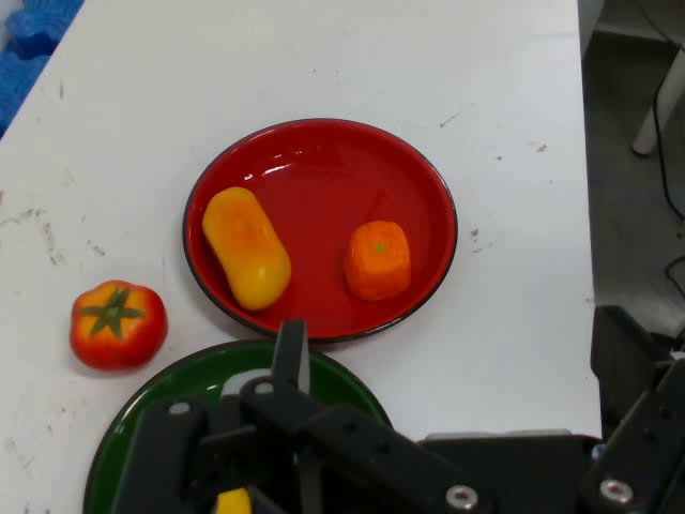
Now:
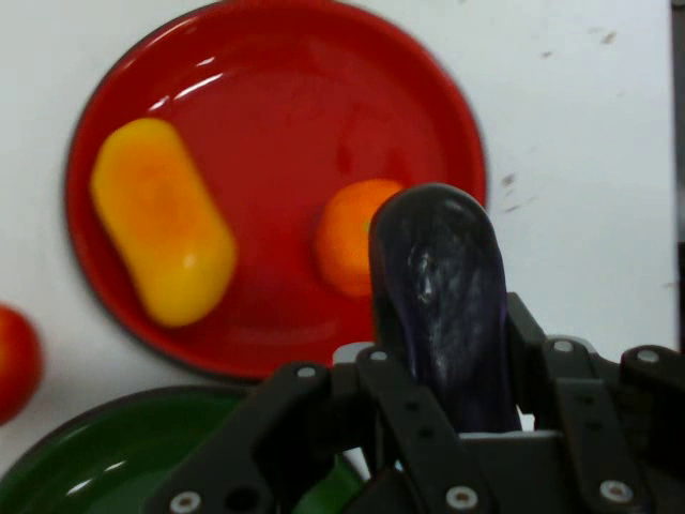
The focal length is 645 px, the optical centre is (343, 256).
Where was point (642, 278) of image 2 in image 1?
[566, 295]
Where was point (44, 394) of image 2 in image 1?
[162, 356]
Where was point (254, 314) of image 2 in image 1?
[301, 310]
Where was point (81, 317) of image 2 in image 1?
[188, 310]
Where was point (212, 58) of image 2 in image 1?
[280, 155]
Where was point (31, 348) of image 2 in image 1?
[162, 316]
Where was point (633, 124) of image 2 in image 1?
[559, 200]
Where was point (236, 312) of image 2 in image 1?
[289, 308]
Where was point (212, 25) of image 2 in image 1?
[279, 135]
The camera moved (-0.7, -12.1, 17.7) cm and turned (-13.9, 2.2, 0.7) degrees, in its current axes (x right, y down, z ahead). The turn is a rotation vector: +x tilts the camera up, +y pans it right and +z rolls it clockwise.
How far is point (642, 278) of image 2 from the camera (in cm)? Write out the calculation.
In image 1: (566, 295)
Lens distortion: small
Without the rotation = (566, 295) rotated by (13.9, -2.2, -0.7) degrees = (541, 135)
Disparity in y = 135 - 278 = -143 px
Pixels from centre = 135 - 256 = -121 px
Depth = (focal length * move down - pixels from centre * move ahead) / disparity = (645 * (-12.1) - (-121) * 17.7) / (-143) = (-7804.5 - (-2141.7)) / (-143) = -5662.8 / (-143) = 39.6 cm
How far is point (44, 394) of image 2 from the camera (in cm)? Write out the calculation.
In image 1: (162, 356)
Lens distortion: small
Without the rotation = (162, 356) rotated by (13.9, -2.2, -0.7) degrees = (137, 201)
Disparity in y = 201 - 394 = -193 px
Pixels from centre = 201 - 256 = -55 px
Depth = (focal length * move down - pixels from centre * move ahead) / disparity = (645 * (-12.1) - (-55) * 17.7) / (-193) = (-7804.5 - (-973.5)) / (-193) = -6831 / (-193) = 35.4 cm
